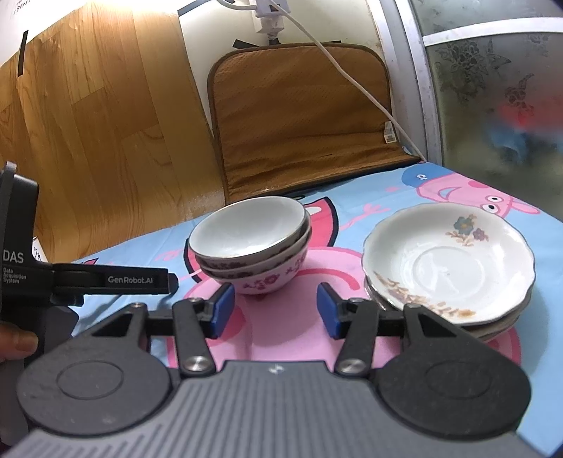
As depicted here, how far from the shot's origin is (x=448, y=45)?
1.048ft

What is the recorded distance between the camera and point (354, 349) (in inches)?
2.47

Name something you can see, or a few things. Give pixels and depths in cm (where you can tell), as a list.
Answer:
- brown quilted cushion [303, 120]: 46.6 cm
- white cable [354, 82]

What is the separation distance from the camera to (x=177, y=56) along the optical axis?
39.3cm

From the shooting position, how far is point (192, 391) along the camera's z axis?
46mm

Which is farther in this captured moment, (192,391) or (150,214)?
(150,214)

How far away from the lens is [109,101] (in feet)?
1.303

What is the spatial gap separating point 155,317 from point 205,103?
1.490ft

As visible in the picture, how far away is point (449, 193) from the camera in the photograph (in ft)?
0.868

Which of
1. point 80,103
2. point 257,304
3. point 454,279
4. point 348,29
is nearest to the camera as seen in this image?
point 454,279

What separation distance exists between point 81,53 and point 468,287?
67.6cm

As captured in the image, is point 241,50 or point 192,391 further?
point 241,50

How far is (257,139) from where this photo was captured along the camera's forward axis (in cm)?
46.8

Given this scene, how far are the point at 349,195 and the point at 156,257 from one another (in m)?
0.270

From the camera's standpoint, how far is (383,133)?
506 mm

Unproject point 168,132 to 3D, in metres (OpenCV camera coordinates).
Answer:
(-0.200, -0.178, 0.451)

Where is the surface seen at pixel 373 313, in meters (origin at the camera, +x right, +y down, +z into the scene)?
(0.035, 0.030, 0.084)

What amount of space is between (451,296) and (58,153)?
0.665 m
